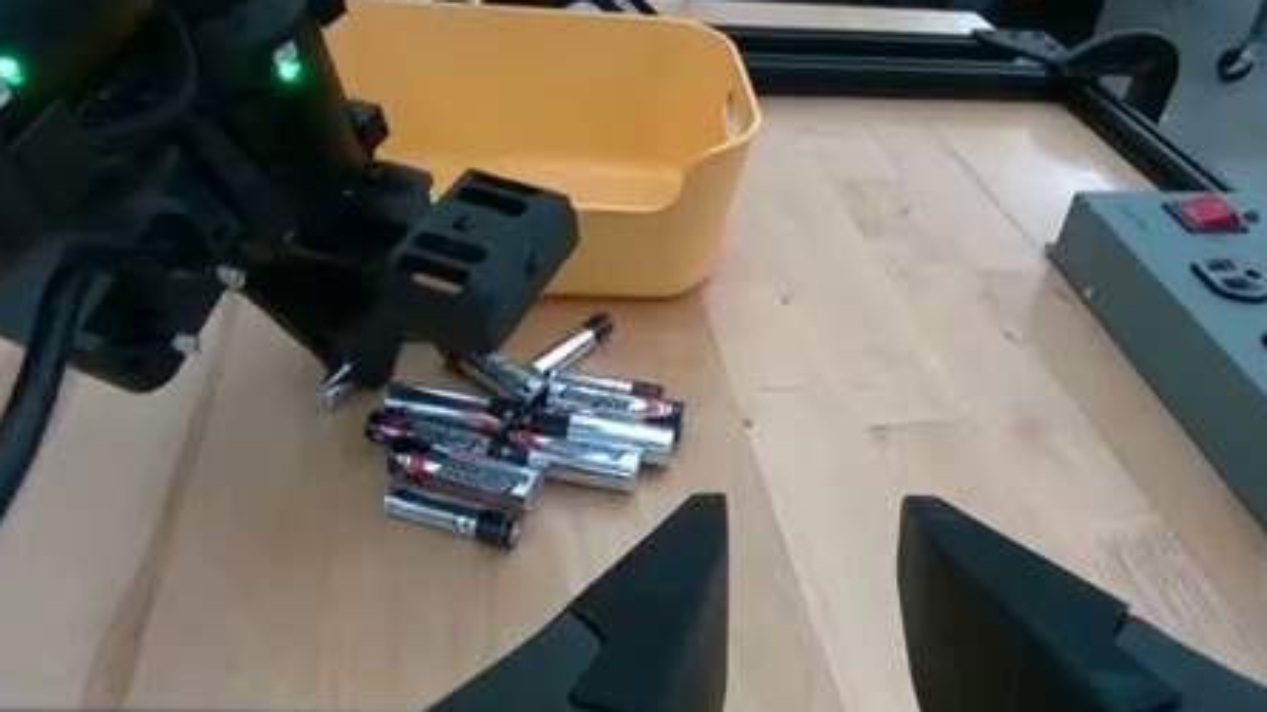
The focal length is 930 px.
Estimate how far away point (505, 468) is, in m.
0.297
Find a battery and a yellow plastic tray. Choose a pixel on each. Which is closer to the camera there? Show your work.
Battery: pixel (482, 522), depth: about 28.4 cm
Yellow plastic tray: pixel (590, 103), depth: about 46.2 cm
Depths: 28.4 < 46.2
Closer: battery
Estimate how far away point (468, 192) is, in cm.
27.9
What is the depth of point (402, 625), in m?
0.260
